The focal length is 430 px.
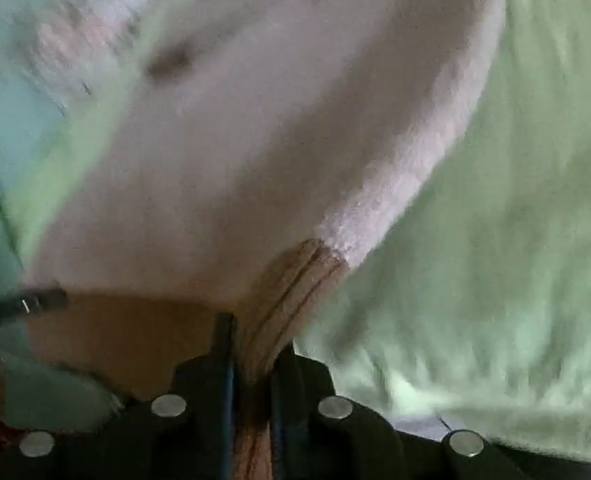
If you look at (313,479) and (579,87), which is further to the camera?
(579,87)

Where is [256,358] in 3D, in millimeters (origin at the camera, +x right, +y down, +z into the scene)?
(-10, 30, 106)

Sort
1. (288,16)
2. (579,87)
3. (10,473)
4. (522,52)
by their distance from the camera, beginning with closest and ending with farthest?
(10,473), (579,87), (522,52), (288,16)

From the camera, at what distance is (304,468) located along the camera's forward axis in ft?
0.240

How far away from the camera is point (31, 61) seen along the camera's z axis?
0.711 m

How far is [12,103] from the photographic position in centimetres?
68.4

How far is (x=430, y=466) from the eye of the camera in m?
0.073

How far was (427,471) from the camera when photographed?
72mm

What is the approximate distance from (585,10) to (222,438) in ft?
0.682

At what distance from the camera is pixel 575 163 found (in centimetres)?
12.1

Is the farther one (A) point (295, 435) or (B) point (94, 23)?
(B) point (94, 23)

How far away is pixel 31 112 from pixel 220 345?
852 mm

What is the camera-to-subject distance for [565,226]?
0.115 m

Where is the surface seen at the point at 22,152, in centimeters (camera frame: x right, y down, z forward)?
(-53.3, -16.9, 70.6)

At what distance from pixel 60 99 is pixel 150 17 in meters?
0.265

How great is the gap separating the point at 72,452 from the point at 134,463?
1.5cm

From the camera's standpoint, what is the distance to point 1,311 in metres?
0.296

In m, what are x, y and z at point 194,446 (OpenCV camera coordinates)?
(-0.018, 0.040, 0.074)

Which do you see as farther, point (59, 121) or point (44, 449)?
point (59, 121)

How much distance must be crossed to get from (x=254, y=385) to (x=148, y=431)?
0.117 ft

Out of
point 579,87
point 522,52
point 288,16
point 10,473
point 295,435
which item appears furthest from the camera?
point 288,16

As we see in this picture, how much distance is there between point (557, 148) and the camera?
0.128 metres
